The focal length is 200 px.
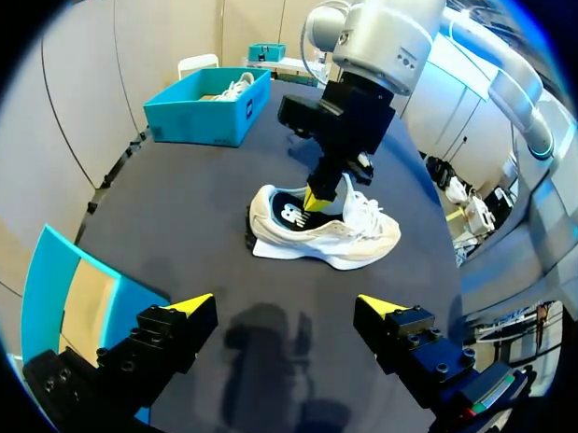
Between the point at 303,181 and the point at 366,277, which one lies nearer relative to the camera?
the point at 366,277

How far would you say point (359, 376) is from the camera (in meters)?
0.232

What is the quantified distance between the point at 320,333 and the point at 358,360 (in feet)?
0.283

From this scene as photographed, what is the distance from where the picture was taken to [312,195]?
0.863 feet

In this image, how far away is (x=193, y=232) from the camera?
0.346 metres

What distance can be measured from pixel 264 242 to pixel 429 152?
256.3 cm

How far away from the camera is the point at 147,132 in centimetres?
173.6

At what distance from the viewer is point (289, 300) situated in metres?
0.301

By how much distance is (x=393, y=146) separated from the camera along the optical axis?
0.627 meters

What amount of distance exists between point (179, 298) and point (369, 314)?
307 mm

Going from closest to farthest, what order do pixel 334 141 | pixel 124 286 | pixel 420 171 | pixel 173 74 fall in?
pixel 334 141
pixel 124 286
pixel 420 171
pixel 173 74

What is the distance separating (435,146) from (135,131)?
3493mm

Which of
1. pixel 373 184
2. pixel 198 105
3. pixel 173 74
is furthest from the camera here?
pixel 173 74

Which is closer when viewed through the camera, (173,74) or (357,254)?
(357,254)

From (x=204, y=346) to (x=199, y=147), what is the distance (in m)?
0.482

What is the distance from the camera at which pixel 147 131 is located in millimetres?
1724

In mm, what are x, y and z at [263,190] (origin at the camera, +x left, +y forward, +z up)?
(35, 273, 36)

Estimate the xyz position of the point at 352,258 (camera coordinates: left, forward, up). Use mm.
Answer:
(-108, 320, -70)

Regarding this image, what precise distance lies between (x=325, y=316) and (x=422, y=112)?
7.761 ft

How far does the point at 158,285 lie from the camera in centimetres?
27.8

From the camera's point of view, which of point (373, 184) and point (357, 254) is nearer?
point (357, 254)

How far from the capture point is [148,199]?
374 mm

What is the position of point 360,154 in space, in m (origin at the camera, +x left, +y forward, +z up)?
(-0.080, 0.202, 0.069)
